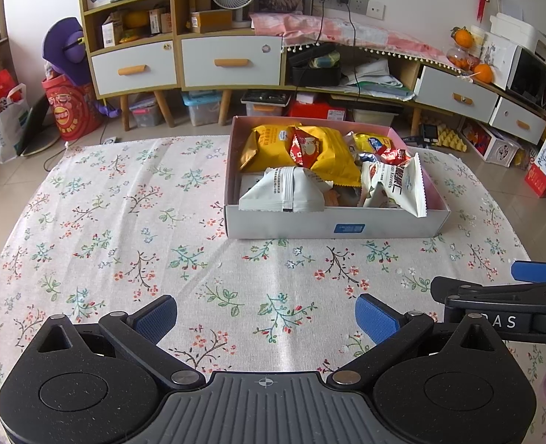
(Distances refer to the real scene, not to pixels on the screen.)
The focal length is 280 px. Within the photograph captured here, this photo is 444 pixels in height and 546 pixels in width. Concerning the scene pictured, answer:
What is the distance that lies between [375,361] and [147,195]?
337 mm

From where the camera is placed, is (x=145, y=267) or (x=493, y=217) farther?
(x=493, y=217)

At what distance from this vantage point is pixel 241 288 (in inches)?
9.82

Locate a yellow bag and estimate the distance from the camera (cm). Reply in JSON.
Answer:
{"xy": [324, 148], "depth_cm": 31.2}

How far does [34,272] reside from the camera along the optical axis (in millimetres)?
235

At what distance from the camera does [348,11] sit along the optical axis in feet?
3.06

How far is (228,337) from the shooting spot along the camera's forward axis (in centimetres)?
21.5

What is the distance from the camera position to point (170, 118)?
3.534ft

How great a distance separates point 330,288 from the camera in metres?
0.25

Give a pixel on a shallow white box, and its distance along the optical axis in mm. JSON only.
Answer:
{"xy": [296, 227], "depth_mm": 272}

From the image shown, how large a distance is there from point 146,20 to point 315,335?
1244 mm

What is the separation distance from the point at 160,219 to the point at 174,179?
7.2 centimetres

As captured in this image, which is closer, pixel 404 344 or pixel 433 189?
pixel 404 344

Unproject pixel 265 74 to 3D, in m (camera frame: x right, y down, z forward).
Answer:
(-0.025, -0.553, 0.928)

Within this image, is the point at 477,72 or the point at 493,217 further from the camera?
the point at 477,72

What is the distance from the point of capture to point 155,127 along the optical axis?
1.10m

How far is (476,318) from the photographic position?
0.07 metres

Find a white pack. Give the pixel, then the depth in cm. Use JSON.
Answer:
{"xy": [285, 193], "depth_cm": 24.5}

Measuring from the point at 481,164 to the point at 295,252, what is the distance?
1390 millimetres

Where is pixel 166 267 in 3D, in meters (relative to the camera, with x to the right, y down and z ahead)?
(-0.107, 0.045, 0.260)

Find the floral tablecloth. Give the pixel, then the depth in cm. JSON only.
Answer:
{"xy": [118, 216], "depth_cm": 30.5}
